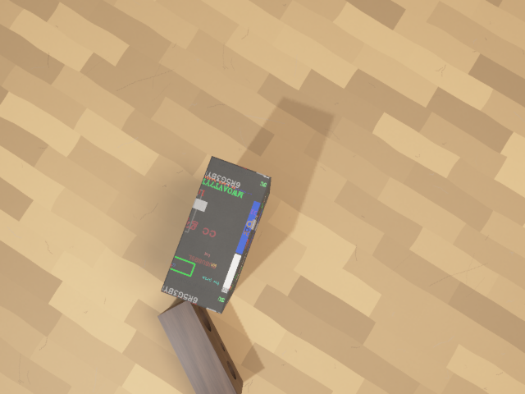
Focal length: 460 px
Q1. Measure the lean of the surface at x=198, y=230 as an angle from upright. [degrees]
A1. 90

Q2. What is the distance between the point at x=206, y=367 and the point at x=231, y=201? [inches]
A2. 6

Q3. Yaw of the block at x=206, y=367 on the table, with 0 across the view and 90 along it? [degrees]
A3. 62

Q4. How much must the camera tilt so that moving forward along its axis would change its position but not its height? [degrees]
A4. 85

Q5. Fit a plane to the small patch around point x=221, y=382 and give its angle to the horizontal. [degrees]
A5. 0

